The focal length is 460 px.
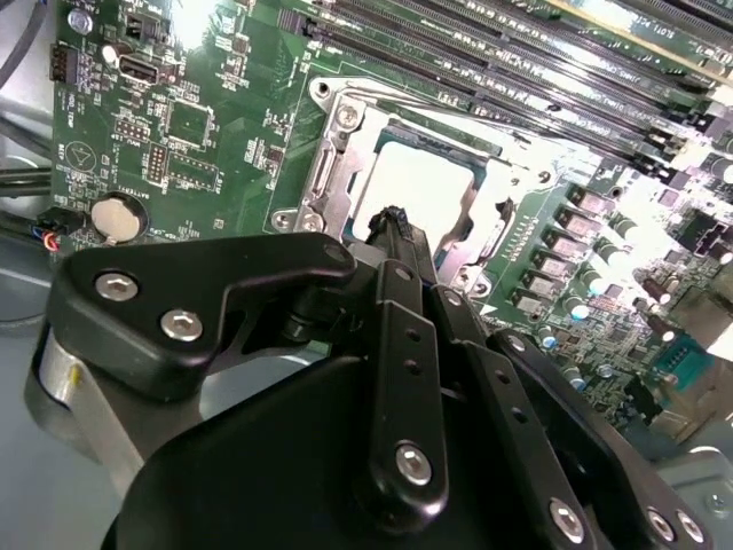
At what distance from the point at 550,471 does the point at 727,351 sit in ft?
0.545

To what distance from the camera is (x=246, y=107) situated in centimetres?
17.4

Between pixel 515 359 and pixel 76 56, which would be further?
pixel 76 56

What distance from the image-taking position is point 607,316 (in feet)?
0.713

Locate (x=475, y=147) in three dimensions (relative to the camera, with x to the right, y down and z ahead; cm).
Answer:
(4.3, -4.9, 17.8)

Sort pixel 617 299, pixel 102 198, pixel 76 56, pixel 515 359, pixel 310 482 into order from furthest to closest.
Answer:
pixel 617 299 → pixel 102 198 → pixel 76 56 → pixel 515 359 → pixel 310 482

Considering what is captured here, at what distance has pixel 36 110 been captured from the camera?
19.1 cm

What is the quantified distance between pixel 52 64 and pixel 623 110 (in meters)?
0.212

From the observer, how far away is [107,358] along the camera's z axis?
7.0 centimetres

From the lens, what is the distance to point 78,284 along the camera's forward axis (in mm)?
70

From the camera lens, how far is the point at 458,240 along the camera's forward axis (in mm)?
186

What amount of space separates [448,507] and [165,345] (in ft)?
0.163

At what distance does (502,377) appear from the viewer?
0.319 feet

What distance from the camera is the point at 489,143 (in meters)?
0.177

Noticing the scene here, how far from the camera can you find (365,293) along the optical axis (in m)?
0.118

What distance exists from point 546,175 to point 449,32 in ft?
0.226

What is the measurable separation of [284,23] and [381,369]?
136mm

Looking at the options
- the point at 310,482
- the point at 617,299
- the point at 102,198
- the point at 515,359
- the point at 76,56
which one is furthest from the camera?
the point at 617,299

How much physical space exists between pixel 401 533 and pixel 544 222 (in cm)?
16.2

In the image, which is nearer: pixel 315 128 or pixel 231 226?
pixel 315 128

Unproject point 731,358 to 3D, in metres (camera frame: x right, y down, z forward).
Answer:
(0.155, 0.037, 0.190)

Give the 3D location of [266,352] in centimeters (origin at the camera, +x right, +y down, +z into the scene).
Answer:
(-2.3, 1.9, 10.7)
